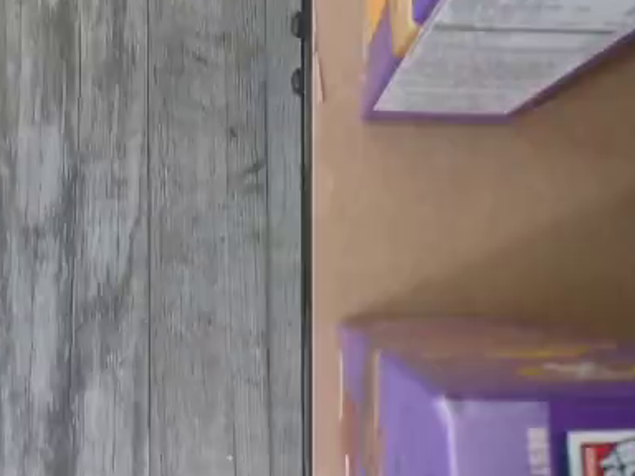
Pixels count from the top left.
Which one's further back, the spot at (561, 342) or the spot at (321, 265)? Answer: The spot at (321, 265).
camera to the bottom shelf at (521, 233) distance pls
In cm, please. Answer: 32.7 cm.
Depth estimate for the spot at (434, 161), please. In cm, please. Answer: 32.8 cm.
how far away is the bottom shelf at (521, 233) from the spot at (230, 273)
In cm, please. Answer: 12.2 cm.
